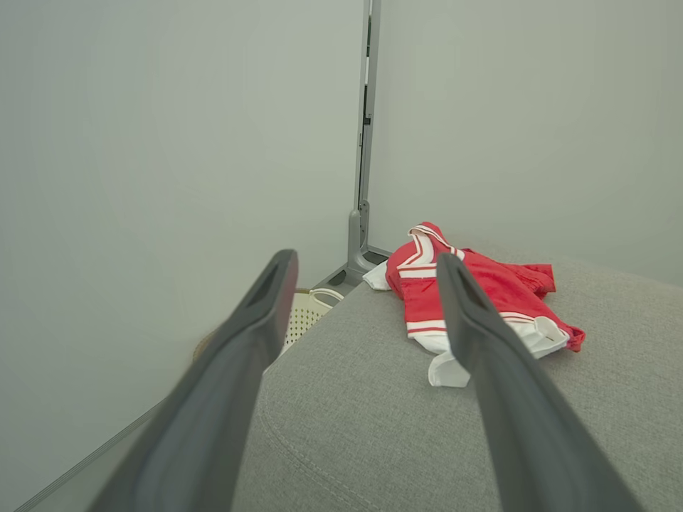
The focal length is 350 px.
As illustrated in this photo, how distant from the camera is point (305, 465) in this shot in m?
0.277

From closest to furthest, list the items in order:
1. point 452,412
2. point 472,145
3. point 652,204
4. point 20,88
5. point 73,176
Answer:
1. point 452,412
2. point 20,88
3. point 73,176
4. point 652,204
5. point 472,145

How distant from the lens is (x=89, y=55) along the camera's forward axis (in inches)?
15.40

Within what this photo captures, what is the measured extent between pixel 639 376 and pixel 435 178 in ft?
2.456

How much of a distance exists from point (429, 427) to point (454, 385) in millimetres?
45

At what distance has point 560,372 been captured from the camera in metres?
0.311

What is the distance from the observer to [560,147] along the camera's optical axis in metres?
0.772

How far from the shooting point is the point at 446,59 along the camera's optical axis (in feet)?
2.749

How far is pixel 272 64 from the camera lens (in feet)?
2.021

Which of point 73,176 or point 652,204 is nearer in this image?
point 73,176

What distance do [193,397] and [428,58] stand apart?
38.86 inches

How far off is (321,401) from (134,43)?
1.552ft

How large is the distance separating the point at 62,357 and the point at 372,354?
0.414 metres

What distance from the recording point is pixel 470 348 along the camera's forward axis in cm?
8.0

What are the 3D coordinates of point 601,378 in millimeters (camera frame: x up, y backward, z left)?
(-111, -303, -235)

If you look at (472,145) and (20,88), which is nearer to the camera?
(20,88)

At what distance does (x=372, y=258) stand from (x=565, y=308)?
79.0 cm

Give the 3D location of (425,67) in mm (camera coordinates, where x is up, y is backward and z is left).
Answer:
(487, -872, -217)

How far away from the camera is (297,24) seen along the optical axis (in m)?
0.639

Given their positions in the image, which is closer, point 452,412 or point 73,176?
point 452,412

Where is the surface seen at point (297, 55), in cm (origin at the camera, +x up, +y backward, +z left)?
(38.6, -66.0, 8.5)

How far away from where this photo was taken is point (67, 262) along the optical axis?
437 millimetres

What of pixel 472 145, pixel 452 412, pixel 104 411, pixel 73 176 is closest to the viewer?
pixel 452 412
